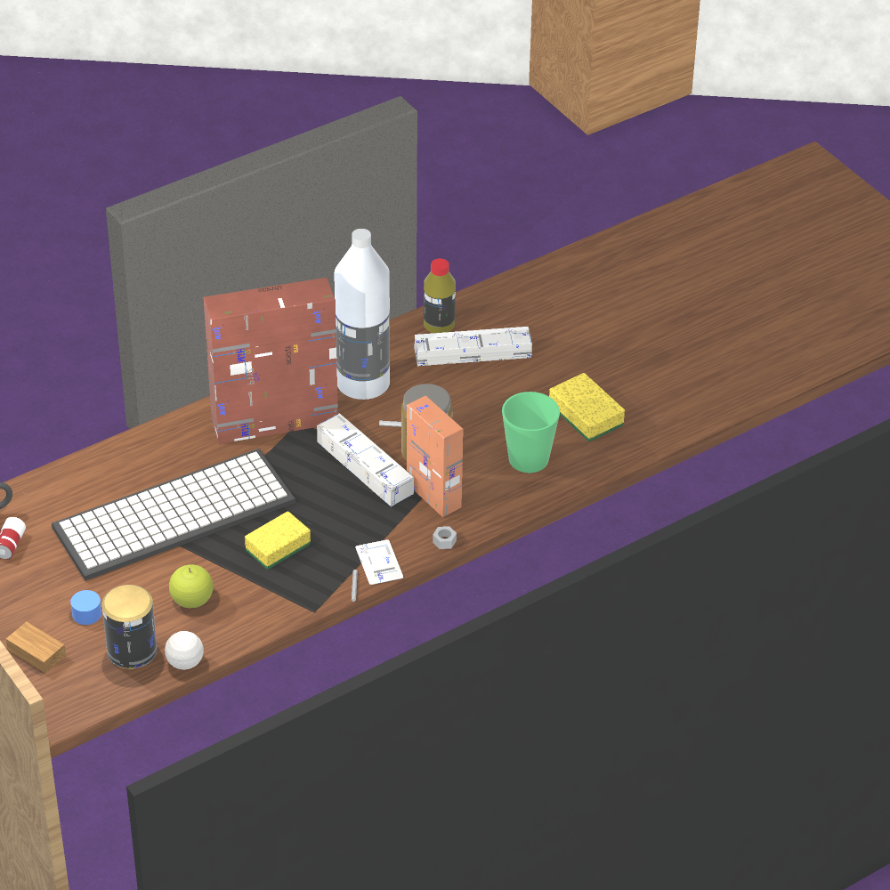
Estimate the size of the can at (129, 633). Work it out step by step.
Physical size ~ 12.6 cm
Edge pixels: (125, 585), (133, 668)
Size in pixels = sqrt((133 - 125)**2 + (668 - 585)**2) = 83 px
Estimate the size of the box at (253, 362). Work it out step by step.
Physical size ~ 20.5 cm
Edge pixels: (208, 370), (336, 350)
Size in pixels = sqrt((336 - 208)**2 + (370 - 350)**2) = 130 px
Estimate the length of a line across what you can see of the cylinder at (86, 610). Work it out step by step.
Physical size ~ 5.2 cm
Edge pixels: (84, 590), (88, 624)
Size in pixels = sqrt((88 - 84)**2 + (624 - 590)**2) = 34 px
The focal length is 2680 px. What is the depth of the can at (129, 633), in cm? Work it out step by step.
Distance from the camera = focal length * physical size / size in pixels = 2680 * 12.6 / 83 = 406.8 cm
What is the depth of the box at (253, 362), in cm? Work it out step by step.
Distance from the camera = focal length * physical size / size in pixels = 2680 * 20.5 / 130 = 422.6 cm
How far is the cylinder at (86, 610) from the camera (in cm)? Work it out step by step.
Distance from the camera = focal length * physical size / size in pixels = 2680 * 5.2 / 34 = 409.9 cm
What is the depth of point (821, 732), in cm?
444.8
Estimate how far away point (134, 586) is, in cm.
393.7
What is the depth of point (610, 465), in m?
4.296
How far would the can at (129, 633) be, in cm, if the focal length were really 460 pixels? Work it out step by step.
Distance from the camera = focal length * physical size / size in pixels = 460 * 12.6 / 83 = 69.8 cm
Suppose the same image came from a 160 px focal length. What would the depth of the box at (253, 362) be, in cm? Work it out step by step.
Distance from the camera = focal length * physical size / size in pixels = 160 * 20.5 / 130 = 25.2 cm
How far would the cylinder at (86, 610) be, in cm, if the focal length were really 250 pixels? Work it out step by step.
Distance from the camera = focal length * physical size / size in pixels = 250 * 5.2 / 34 = 38.2 cm
